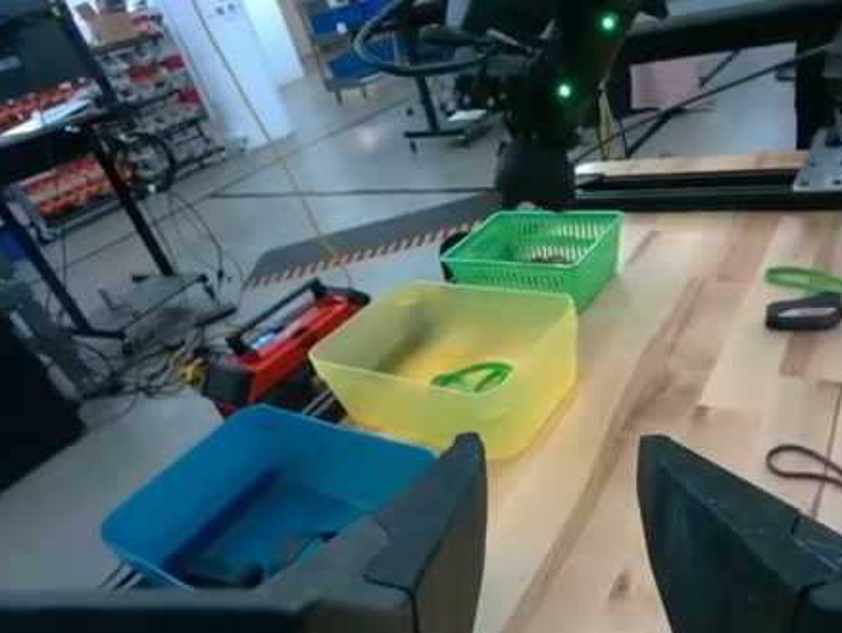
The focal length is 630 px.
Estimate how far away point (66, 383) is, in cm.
256.0
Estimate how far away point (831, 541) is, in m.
0.07
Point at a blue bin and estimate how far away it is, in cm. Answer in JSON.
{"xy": [285, 474], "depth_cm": 45.9}
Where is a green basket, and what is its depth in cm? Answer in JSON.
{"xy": [533, 239], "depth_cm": 66.8}
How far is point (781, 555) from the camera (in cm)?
6.5
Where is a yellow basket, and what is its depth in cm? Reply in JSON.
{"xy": [439, 328], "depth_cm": 56.7}
